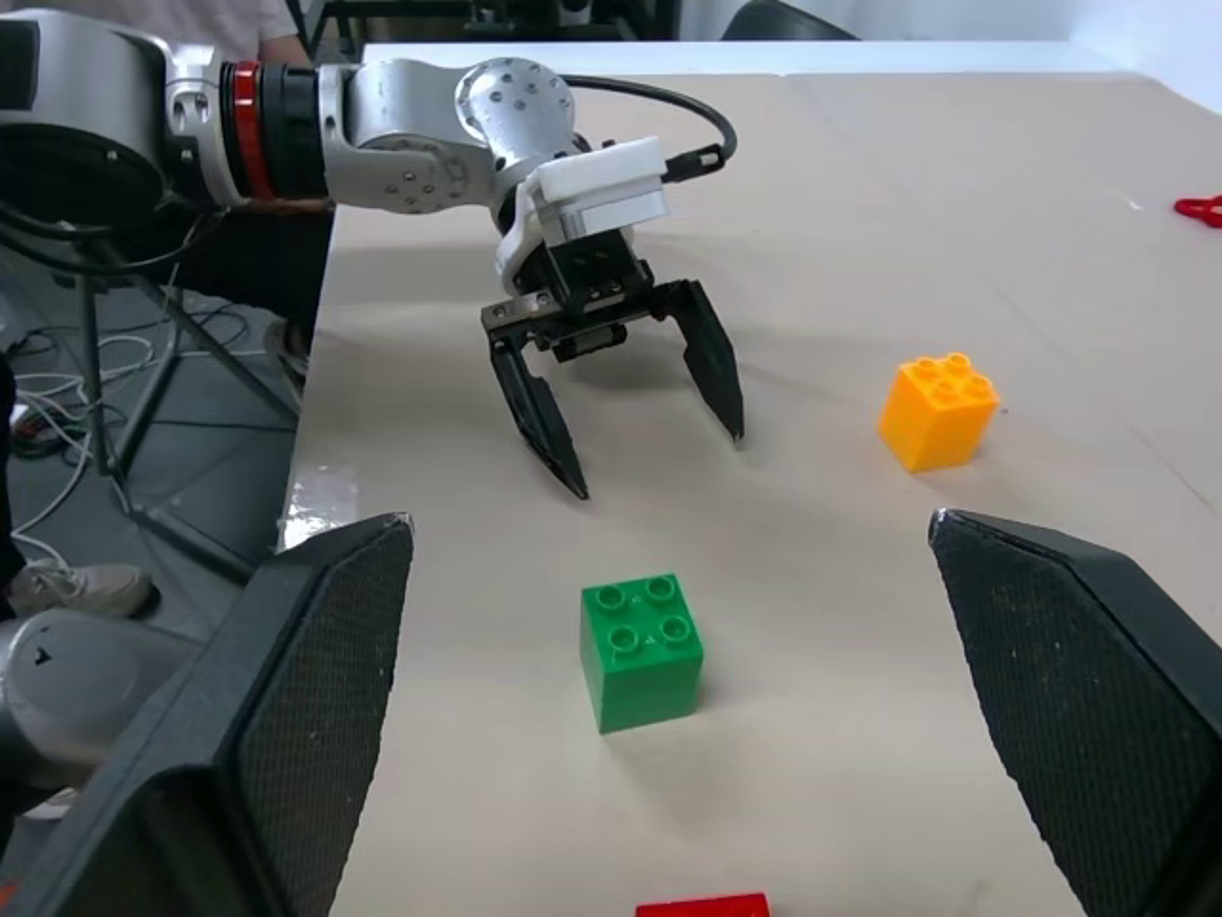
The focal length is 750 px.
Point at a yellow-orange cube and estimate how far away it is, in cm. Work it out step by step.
Pixel: (940, 409)
Edge pixels: (909, 470), (962, 356)
Size in pixels = sqrt((962 - 909)**2 + (470 - 356)**2) = 126 px
True size ~ 5.3 cm
Distance = focal length * true size / size in pixels = 750 * 5.3 / 126 = 31.5 cm
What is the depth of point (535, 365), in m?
0.366
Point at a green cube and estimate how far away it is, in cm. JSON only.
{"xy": [642, 654], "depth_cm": 21.6}
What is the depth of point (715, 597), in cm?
27.2
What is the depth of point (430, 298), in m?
0.406
